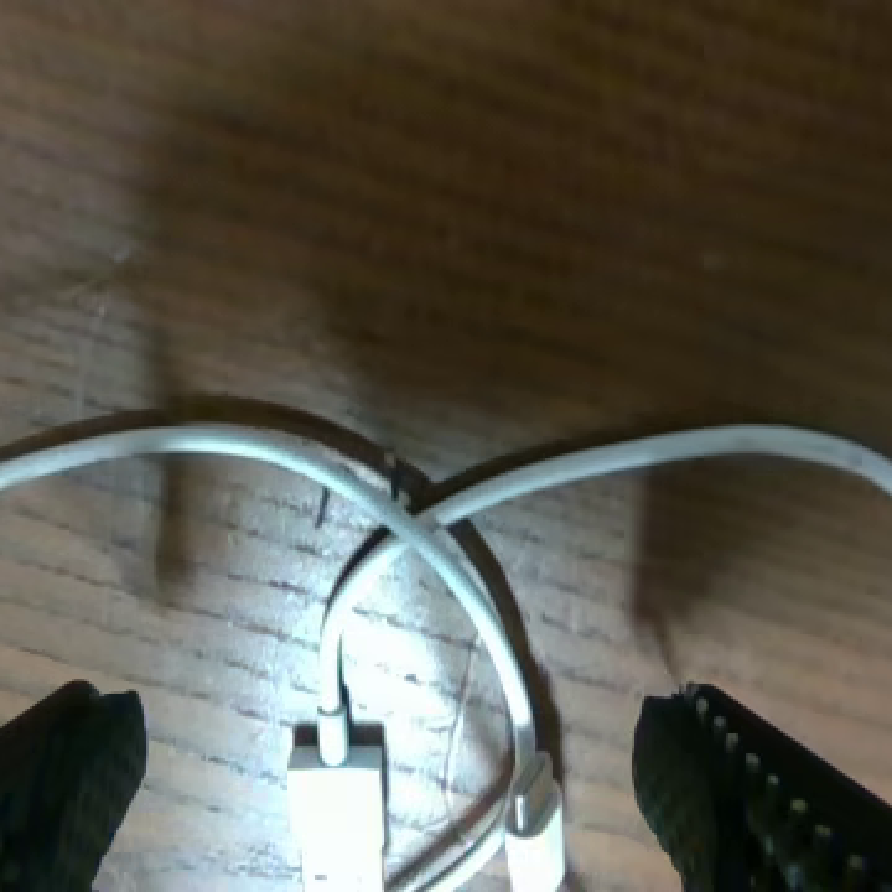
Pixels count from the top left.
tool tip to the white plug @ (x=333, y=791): 0.028 m.
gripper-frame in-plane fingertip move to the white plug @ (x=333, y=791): Left by 0.008 m and down by 0.024 m.
